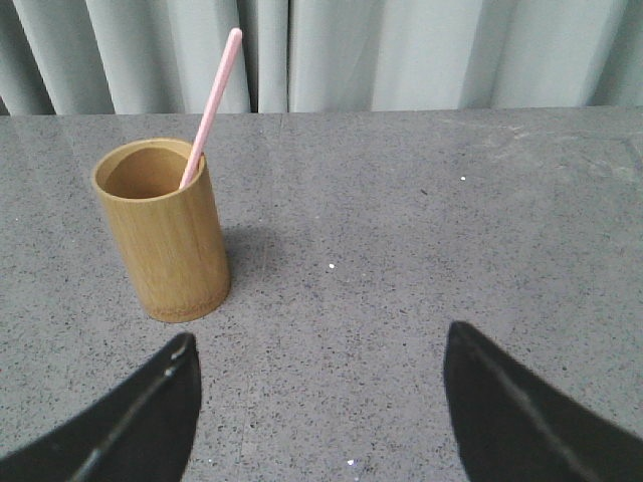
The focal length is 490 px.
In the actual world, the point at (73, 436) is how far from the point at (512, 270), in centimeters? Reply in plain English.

The direct distance between the point at (73, 436) and the point at (512, 270) works out to 43.5 cm.

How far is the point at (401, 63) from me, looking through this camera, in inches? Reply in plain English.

From the viewpoint of this photo, the point at (401, 63) is 26.7 in away.

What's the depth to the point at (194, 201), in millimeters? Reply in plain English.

The point at (194, 201) has a depth from the camera of 344 mm.

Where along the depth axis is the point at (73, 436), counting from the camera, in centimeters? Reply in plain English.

The point at (73, 436) lies at roughly 7.3 cm from the camera.

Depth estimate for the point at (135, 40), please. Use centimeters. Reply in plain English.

The camera is separated from the point at (135, 40) by 64.1 cm.

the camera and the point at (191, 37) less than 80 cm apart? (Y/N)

Y.

